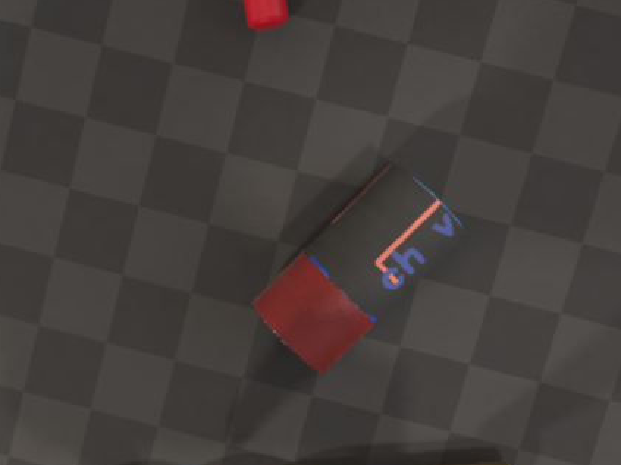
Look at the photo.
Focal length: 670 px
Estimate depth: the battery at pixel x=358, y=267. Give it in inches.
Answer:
6.3 in, roughly.
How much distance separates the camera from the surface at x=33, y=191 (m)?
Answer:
Approximately 0.179 m.
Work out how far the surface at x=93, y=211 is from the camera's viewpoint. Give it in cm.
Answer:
It's roughly 18.1 cm from the lens.
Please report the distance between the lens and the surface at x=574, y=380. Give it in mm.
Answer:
Roughly 193 mm from the viewpoint.
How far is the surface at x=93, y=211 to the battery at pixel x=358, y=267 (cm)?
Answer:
About 7.6 cm, straight-line.
